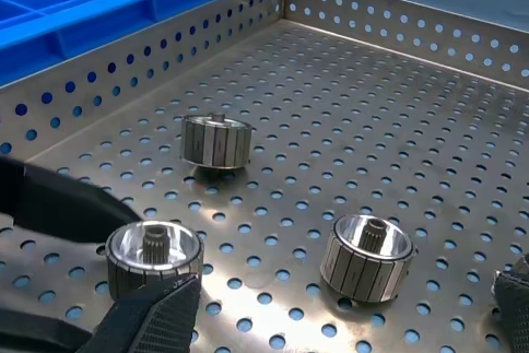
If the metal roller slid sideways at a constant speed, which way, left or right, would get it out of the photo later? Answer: Left
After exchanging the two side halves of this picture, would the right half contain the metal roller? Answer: No
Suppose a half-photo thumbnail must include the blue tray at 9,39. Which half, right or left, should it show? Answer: Left
